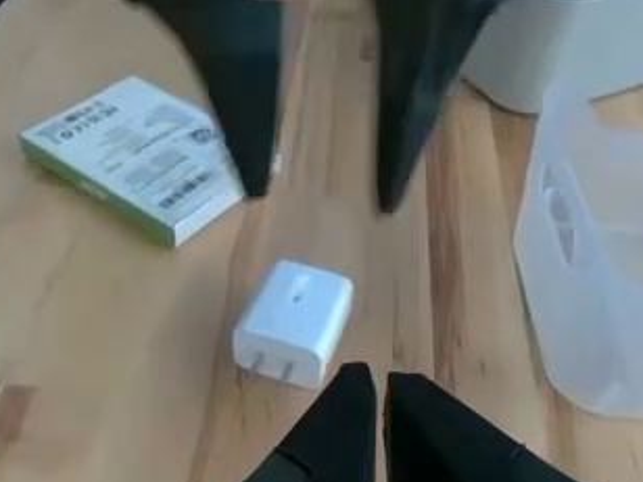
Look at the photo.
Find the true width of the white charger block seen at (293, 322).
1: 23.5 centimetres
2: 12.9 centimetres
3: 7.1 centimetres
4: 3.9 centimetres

4

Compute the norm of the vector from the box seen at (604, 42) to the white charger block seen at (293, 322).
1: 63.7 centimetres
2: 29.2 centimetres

2

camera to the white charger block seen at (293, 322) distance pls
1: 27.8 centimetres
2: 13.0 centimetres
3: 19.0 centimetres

1

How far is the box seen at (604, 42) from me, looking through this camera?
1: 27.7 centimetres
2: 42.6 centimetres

2

